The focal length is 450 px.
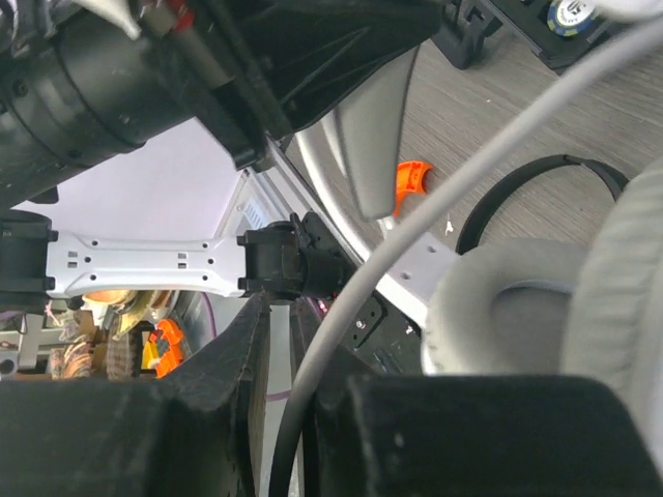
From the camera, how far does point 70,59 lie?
14.5 centimetres

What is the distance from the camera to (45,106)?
0.15m

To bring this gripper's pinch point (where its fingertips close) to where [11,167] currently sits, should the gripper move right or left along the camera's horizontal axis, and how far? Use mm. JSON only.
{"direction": "left", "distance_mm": 104}

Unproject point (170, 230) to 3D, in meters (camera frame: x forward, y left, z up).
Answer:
(0.803, 0.298, 0.034)

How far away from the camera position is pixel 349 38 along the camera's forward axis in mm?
179

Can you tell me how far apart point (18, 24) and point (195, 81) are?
0.07 m

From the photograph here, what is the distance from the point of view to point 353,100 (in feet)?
0.69

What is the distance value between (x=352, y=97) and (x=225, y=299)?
0.66 metres

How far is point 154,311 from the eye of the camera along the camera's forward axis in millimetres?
961

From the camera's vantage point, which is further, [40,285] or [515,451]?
[40,285]

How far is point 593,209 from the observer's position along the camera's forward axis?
1.226 ft

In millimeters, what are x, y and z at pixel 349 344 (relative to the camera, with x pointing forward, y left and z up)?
(551, -21, -117)

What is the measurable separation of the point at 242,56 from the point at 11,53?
0.268ft

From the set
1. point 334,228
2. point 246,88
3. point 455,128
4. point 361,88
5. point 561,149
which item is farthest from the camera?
point 334,228

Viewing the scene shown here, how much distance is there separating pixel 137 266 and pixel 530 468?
45.7 centimetres

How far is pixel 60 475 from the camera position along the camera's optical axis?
0.092 ft

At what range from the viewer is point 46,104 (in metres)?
0.15

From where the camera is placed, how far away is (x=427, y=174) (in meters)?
0.50

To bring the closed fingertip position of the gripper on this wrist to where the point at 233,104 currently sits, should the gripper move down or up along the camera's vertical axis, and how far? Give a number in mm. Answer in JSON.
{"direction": "up", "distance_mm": 74}

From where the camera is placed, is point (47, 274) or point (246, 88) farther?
point (47, 274)

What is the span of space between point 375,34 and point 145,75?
0.09 m

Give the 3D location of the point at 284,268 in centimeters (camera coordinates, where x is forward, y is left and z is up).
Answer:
(48.5, 5.2, -2.2)

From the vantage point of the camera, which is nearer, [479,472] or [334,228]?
[479,472]

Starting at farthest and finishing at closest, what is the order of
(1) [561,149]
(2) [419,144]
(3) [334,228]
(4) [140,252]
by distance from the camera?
(3) [334,228], (2) [419,144], (4) [140,252], (1) [561,149]

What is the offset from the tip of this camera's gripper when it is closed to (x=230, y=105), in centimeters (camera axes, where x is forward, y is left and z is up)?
(1.5, 1.9, 7.3)

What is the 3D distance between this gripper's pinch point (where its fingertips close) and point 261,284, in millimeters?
331

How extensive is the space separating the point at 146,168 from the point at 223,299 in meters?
0.27
